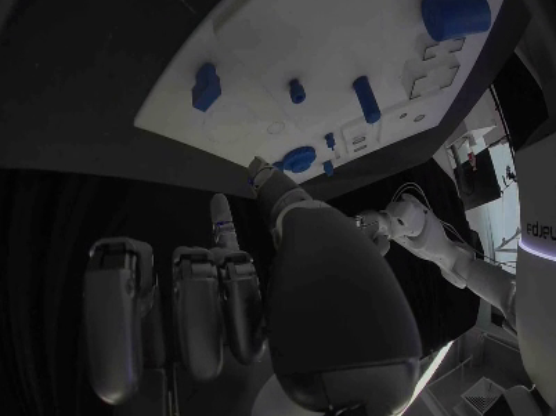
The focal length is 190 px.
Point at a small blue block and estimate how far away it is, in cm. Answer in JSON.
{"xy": [206, 90], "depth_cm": 11.3}
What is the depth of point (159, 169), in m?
0.24
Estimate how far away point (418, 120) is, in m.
0.25
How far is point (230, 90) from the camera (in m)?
0.15
